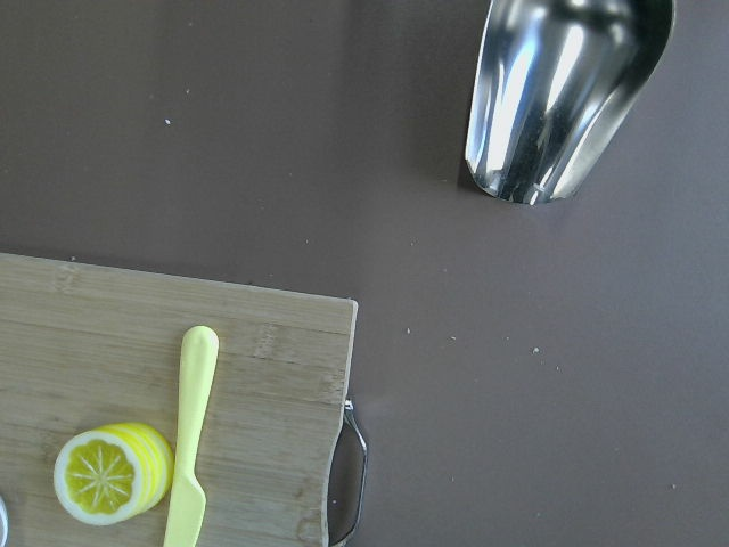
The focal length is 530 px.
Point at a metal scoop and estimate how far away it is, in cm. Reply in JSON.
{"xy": [565, 65], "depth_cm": 29.9}
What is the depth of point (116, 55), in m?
0.341
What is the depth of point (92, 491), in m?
0.317
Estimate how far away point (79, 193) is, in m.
0.347
